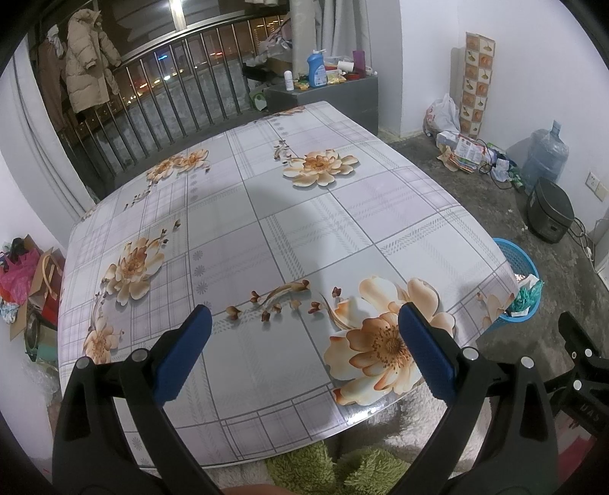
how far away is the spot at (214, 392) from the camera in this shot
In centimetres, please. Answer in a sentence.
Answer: The spot at (214, 392) has a depth from the camera of 15.8 centimetres.
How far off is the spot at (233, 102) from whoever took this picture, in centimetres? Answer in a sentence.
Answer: Along the camera's viewing axis, the spot at (233, 102) is 195.2 centimetres out.
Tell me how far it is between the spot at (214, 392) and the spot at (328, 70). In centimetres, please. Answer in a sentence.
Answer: The real-world distance between the spot at (214, 392) and the spot at (328, 70) is approximately 131.1 centimetres.
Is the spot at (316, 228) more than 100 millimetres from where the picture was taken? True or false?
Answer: True.
